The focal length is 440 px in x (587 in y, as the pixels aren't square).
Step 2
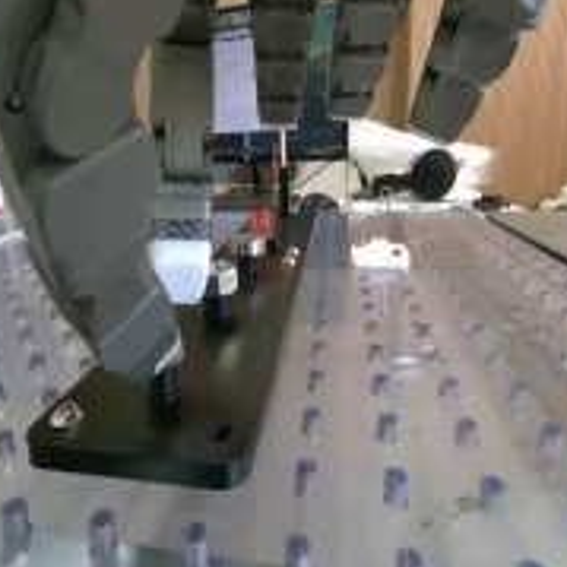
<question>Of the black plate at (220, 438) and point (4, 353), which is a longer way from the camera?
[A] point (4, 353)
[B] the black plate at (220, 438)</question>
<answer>A</answer>
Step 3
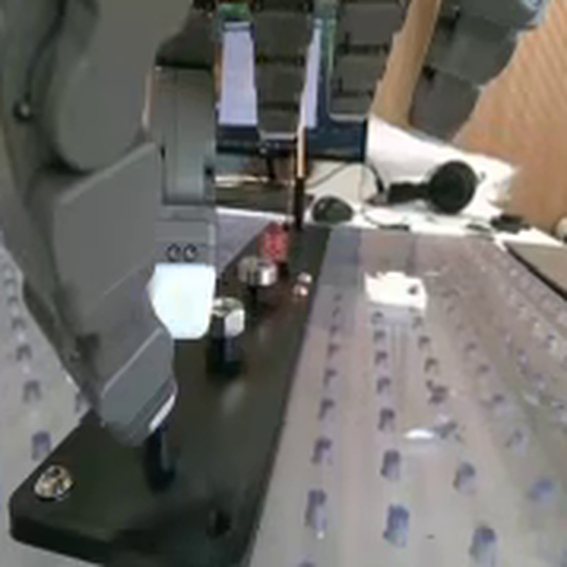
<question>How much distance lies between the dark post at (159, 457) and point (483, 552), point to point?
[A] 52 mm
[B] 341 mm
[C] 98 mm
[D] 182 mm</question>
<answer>C</answer>
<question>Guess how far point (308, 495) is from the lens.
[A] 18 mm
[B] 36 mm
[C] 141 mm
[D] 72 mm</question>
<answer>C</answer>
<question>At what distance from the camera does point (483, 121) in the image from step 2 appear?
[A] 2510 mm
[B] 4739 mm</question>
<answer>A</answer>
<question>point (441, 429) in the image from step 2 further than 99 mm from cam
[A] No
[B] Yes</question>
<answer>B</answer>
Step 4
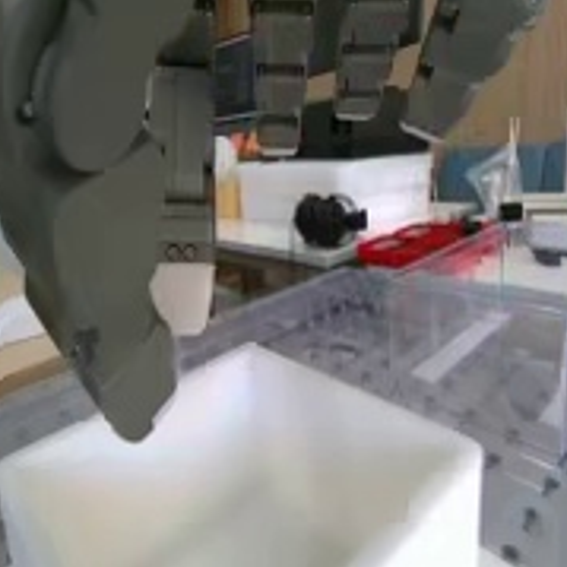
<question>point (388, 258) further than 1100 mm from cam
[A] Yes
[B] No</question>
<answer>B</answer>
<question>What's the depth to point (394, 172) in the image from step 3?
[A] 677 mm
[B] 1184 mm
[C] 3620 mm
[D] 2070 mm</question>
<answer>B</answer>
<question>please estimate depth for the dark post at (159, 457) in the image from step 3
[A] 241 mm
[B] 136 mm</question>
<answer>B</answer>
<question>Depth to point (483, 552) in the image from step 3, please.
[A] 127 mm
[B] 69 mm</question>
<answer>A</answer>
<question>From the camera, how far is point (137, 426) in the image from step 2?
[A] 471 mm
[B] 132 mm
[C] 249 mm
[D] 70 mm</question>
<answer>B</answer>
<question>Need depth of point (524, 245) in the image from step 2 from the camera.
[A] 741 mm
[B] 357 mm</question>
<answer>B</answer>
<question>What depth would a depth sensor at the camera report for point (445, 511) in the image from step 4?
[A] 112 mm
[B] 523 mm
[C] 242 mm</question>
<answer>A</answer>
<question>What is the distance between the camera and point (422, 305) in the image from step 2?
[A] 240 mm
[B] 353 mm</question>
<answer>A</answer>
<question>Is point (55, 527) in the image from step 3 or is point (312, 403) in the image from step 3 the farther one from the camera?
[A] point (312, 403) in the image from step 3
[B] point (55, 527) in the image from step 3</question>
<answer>A</answer>
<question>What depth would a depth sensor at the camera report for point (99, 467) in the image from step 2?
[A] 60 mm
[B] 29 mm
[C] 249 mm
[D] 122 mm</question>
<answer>D</answer>
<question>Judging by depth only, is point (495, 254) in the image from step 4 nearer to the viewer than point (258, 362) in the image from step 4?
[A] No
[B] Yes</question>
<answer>A</answer>
